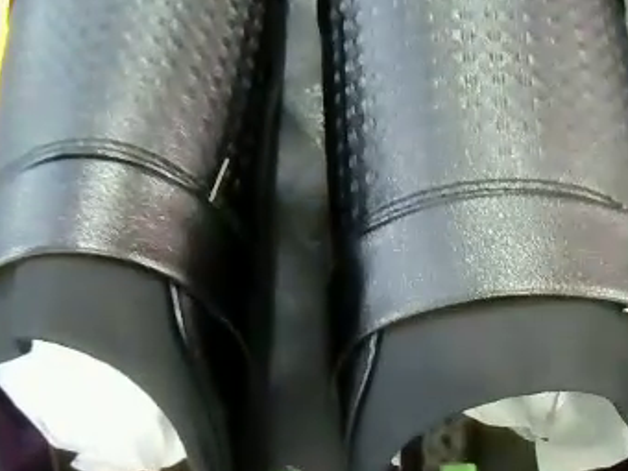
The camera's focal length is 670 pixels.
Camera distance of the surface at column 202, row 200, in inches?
5.5 inches
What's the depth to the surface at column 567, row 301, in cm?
10.6 centimeters
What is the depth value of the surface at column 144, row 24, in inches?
5.9 inches
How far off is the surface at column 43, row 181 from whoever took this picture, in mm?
130 millimeters
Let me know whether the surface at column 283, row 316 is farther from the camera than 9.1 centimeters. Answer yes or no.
yes
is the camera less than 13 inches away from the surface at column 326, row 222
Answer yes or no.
yes
